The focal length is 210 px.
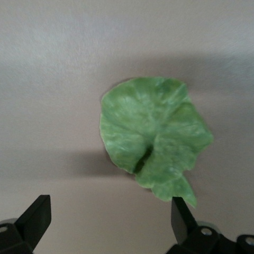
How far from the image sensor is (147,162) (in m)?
0.207

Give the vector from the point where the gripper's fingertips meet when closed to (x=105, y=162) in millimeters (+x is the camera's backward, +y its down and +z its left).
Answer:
(-57, -26, 11)

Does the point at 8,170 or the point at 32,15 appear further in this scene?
the point at 8,170

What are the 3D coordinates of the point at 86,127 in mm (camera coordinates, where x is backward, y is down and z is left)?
(-209, 1, 41)

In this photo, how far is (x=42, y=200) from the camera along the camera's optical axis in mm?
138

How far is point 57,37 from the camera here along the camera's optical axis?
18.4cm

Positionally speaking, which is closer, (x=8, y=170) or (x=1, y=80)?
(x=1, y=80)

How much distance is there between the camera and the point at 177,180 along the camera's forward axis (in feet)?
0.716

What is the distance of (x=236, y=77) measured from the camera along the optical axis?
7.55 inches

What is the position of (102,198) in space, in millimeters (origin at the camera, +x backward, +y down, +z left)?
(-233, 82, 28)

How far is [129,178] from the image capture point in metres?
0.225

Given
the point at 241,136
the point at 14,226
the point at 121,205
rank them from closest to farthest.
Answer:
the point at 14,226 → the point at 241,136 → the point at 121,205

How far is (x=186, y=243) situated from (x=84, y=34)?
176mm

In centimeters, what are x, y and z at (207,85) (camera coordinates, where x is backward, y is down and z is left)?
(-19.4, -3.9, -7.6)

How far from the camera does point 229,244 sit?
102mm

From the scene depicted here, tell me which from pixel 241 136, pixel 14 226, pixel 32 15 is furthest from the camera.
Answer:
pixel 241 136

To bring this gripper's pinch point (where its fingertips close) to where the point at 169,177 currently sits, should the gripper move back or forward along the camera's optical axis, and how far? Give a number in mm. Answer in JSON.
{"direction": "forward", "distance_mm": 47}

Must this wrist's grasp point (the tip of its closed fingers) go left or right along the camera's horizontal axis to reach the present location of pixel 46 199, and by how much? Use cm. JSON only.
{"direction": "left", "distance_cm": 4.5}

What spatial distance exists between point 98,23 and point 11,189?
0.202 metres

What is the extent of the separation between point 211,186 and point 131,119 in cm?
11.8

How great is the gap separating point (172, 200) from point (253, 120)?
12.5 centimetres

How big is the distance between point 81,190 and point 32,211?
0.107 meters

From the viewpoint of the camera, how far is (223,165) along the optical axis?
0.219 meters

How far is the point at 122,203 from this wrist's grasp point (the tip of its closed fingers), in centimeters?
7.5

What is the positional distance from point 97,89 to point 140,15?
75 millimetres

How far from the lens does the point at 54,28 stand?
0.595ft
